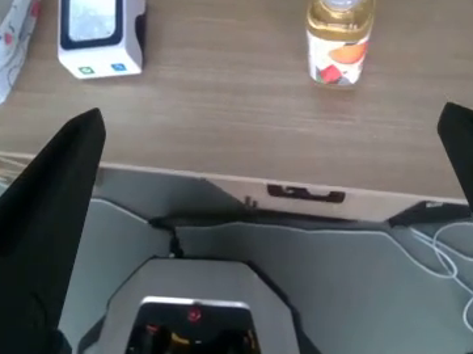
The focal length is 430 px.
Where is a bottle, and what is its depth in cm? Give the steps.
Location: (343, 1)
Endpoints: (306, 13), (371, 29)
Apparent size = sqrt((371 - 306)**2 + (29 - 13)**2) = 67 px
True size ~ 5.9 cm
Depth = focal length * true size / apparent size = 430 * 5.9 / 67 = 37.9 cm
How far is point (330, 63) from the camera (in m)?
0.44
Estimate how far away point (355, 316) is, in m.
1.12
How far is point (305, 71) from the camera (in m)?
0.53
